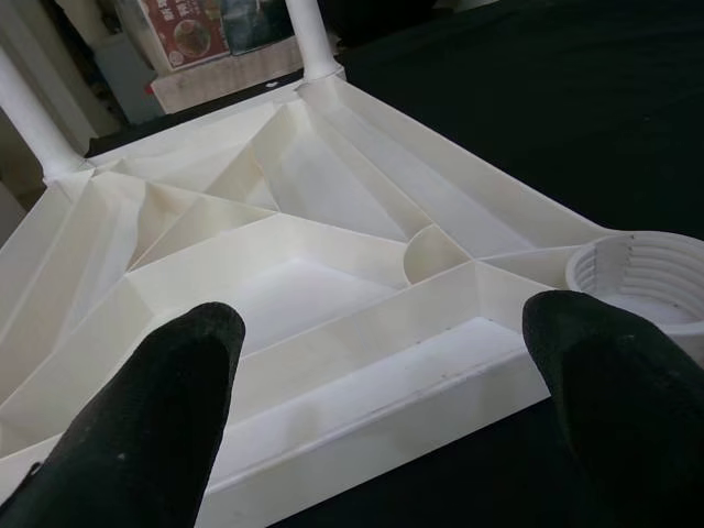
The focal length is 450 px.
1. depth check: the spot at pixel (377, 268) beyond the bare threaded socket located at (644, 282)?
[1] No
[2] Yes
2
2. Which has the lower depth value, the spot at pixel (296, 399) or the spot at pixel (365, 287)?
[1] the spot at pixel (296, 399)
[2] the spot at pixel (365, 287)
1
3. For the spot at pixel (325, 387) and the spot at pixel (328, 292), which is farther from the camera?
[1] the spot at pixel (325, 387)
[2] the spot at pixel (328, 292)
2
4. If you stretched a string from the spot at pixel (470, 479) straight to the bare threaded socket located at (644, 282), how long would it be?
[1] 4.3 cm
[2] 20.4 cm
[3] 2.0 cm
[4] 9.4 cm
4
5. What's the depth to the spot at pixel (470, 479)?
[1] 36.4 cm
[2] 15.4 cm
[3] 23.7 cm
2
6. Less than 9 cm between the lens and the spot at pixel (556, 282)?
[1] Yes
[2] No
2
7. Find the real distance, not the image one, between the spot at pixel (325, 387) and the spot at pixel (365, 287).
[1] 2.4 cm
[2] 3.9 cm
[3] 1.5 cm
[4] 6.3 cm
4
